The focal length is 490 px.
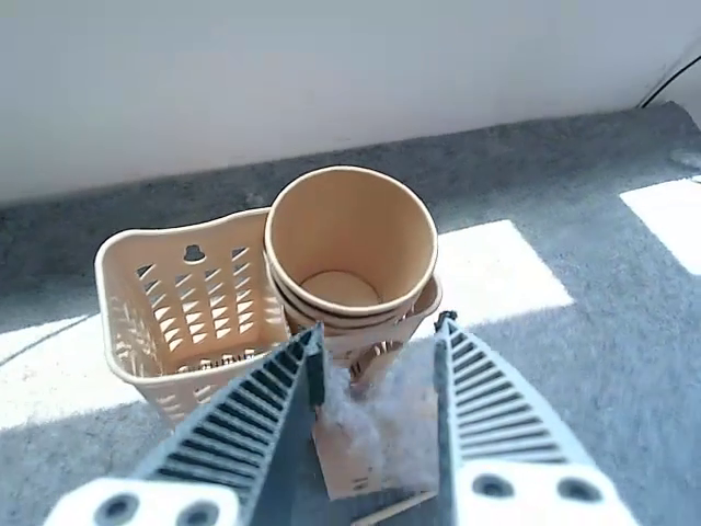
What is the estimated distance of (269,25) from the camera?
34.6 centimetres

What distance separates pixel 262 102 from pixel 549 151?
313mm

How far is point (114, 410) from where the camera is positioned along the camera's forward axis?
13.03 inches

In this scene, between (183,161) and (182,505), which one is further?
(183,161)

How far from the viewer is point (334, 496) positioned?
0.306 m

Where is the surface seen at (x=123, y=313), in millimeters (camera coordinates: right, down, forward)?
(-106, 24, 232)

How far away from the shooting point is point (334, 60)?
0.390 m

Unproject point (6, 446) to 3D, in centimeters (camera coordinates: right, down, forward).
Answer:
(-21.5, 11.6, 31.0)

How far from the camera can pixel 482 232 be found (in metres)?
0.458

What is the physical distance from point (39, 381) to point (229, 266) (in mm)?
174

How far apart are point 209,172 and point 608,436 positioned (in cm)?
38.9

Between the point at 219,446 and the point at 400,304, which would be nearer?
the point at 219,446

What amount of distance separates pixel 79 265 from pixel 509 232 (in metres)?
0.367

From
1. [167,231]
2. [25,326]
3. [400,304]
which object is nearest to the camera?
[400,304]

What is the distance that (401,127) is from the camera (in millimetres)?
482

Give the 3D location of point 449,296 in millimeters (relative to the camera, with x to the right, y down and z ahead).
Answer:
(85, 29, 416)

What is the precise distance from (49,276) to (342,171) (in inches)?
10.46

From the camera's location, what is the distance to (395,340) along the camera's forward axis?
0.244 m

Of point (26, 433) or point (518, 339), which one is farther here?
point (518, 339)

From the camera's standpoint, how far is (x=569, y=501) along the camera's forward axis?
7.2 centimetres

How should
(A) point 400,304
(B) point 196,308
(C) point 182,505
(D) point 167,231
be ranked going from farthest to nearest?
(B) point 196,308 → (D) point 167,231 → (A) point 400,304 → (C) point 182,505

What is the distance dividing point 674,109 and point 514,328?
40.8 cm

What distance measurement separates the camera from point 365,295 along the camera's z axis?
0.272 metres
